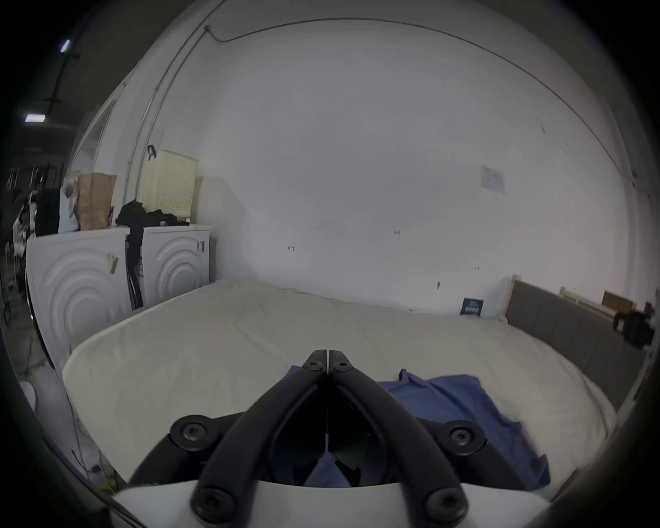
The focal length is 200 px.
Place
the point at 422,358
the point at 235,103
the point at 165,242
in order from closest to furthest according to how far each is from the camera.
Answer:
the point at 422,358 < the point at 165,242 < the point at 235,103

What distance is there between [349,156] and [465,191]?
78.4 centimetres

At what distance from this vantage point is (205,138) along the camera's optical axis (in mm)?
1227

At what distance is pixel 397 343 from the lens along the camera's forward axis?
0.706 metres

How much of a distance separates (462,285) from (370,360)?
0.910 m

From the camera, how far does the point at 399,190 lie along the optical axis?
1082 millimetres

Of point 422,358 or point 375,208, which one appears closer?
point 422,358

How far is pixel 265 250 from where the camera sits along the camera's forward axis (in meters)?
1.268

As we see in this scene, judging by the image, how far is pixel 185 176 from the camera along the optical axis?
105.1 centimetres

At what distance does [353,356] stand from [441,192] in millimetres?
1066

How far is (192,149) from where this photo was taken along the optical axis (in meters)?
1.259

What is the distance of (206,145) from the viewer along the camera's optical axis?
4.047 feet

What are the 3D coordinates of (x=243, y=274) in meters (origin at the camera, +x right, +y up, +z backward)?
(-0.623, -0.070, -1.320)

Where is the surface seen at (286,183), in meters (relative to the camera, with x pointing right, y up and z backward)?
(-0.284, 0.530, -1.181)

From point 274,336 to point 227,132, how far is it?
1550mm

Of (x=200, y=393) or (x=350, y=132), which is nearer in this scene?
(x=200, y=393)

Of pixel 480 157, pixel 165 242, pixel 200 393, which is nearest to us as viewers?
pixel 200 393

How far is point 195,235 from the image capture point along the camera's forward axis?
1.042m

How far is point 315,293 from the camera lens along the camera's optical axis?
1.247m

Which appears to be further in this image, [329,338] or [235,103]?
[235,103]

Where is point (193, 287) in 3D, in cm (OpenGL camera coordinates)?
(-89.8, -14.5, -108.0)

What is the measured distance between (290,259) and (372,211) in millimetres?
588

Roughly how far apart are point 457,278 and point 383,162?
2.874ft
